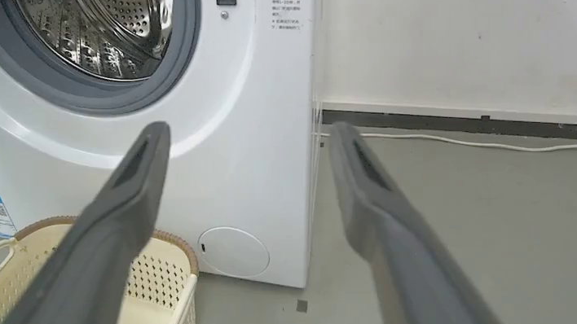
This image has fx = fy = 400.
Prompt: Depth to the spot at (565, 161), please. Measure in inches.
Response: 39.1 inches

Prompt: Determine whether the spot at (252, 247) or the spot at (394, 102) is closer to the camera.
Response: the spot at (252, 247)

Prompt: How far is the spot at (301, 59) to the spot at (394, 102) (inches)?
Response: 25.5 inches

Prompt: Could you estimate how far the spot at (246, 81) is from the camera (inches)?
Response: 18.6 inches

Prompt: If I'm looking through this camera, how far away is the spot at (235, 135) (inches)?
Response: 20.3 inches

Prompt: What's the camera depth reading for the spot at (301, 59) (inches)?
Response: 17.7 inches

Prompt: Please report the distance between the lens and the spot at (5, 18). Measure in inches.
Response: 20.9 inches

